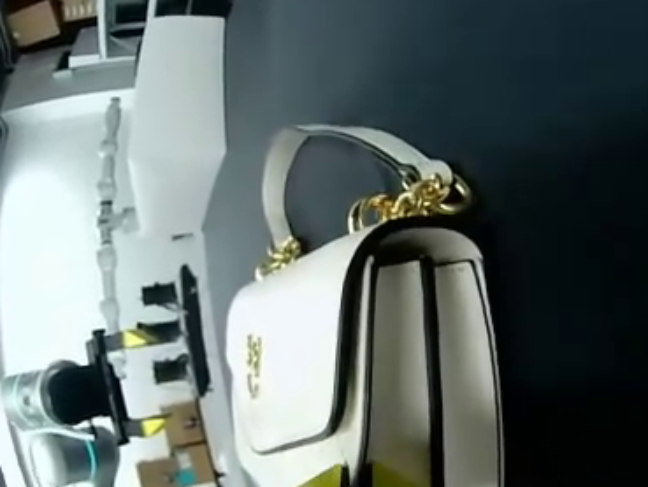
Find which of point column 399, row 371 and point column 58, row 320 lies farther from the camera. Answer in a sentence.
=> As for point column 399, row 371 and point column 58, row 320, the farther away is point column 58, row 320.
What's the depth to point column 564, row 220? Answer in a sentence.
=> From the look of it, point column 564, row 220 is 3.5 inches from the camera.
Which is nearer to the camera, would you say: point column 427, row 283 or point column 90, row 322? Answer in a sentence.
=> Between point column 427, row 283 and point column 90, row 322, the one more in the foreground is point column 427, row 283.
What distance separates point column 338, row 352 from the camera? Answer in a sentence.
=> The estimated depth of point column 338, row 352 from the camera is 4.2 inches.
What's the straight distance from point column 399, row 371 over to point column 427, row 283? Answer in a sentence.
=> Point column 427, row 283 lies at a distance from point column 399, row 371 of about 1.2 inches.
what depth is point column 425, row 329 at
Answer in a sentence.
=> Looking through the camera, point column 425, row 329 is about 4.5 inches away.
